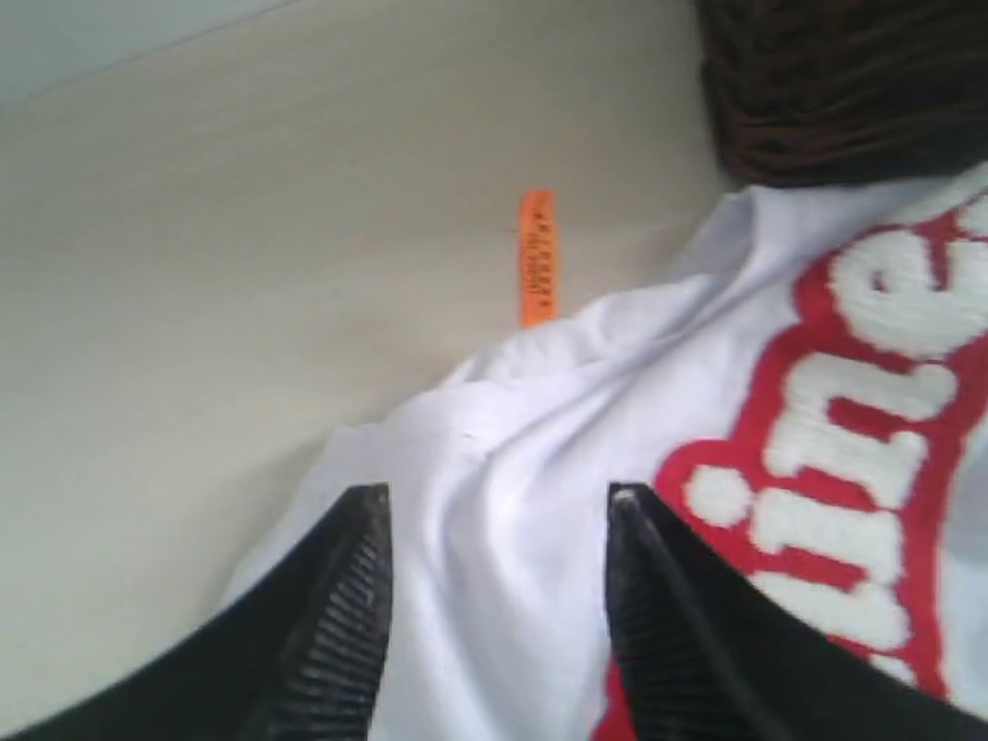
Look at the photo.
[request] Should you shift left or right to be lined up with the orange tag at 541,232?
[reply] right
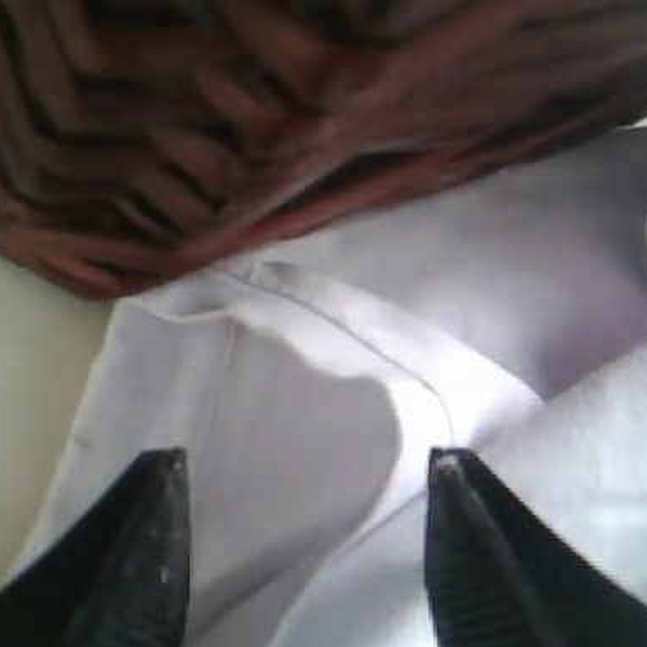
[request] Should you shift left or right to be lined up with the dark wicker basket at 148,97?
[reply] left
